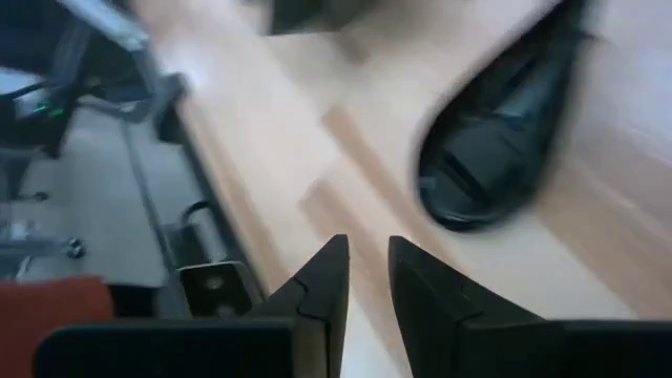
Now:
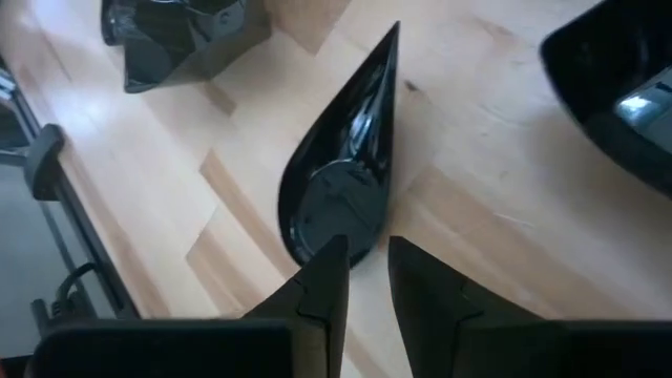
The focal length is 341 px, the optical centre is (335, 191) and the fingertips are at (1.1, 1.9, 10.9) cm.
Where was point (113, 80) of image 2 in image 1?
[239, 31]
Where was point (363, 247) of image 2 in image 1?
[507, 207]
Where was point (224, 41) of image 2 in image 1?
out of view
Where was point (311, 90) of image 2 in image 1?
[455, 40]
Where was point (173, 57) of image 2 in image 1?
[304, 5]
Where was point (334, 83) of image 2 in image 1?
[486, 32]
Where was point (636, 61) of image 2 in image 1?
out of view
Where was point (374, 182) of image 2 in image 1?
[528, 145]
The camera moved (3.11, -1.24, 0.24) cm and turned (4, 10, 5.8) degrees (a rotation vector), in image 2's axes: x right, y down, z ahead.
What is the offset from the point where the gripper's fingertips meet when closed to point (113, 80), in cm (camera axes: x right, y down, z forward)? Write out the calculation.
In image 1: (239, 31)
Lens distortion: small
Without the rotation = (239, 31) rotated by (-4, -10, -5.8) degrees = (159, 63)
Parallax in x = 159 - 113 = 46 px
Pixels from centre = 159 - 335 = -176 px
Depth = (focal length * move right - pixels from centre * move ahead) / parallax = (341 * 3.11 - (-176) * 0.24) / 46 = (1060.51 - (-42.24)) / 46 = 1102.75 / 46 = 24.0 cm
Right of the camera ~ -15.9 cm
Down from the camera ~ -7.9 cm
From the fingertips = (right, down, depth) - fingertips = (-15.9, -7.9, 24.0) - (1.1, 1.9, 10.9) = (-17.0, -9.8, 13.1) cm
Would closing now pinch that exact spot? no
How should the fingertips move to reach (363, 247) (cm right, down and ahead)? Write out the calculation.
In image 1: (507, 207)
Lens distortion: small
Without the rotation = (507, 207) rotated by (-4, -10, -5.8) degrees = (440, 216)
Parallax in x = 440 - 363 = 77 px
Pixels from centre = 440 - 335 = 105 px
Depth = (focal length * move right - pixels from centre * move ahead) / parallax = (341 * 3.11 - 105 * 0.24) / 77 = (1060.51 - 25.2) / 77 = 1035.31 / 77 = 13.4 cm
Right of the camera = (x - centre x) * depth / focal length = (363 - 335) * 13.4 / 341 = 1.1 cm
Down from the camera = (y - centre y) * depth / focal length = (247 - 191) * 13.4 / 341 = 2.2 cm
From the fingertips = (right, down, depth) - fingertips = (1.1, 2.2, 13.4) - (1.1, 1.9, 10.9) = (0.0, 0.3, 2.5) cm
Would closing now pinch that exact spot? no
